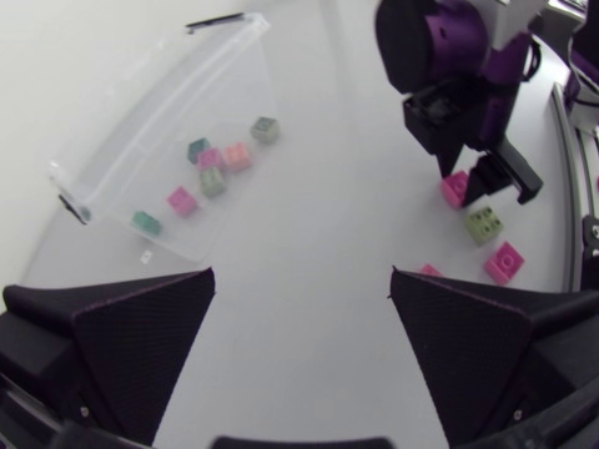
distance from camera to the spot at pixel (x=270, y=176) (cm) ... 36.8
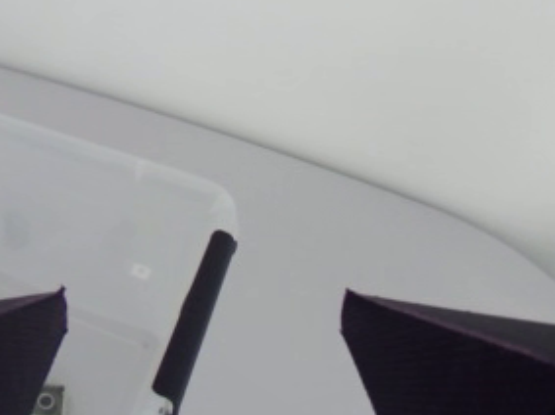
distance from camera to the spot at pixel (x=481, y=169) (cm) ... 60.1
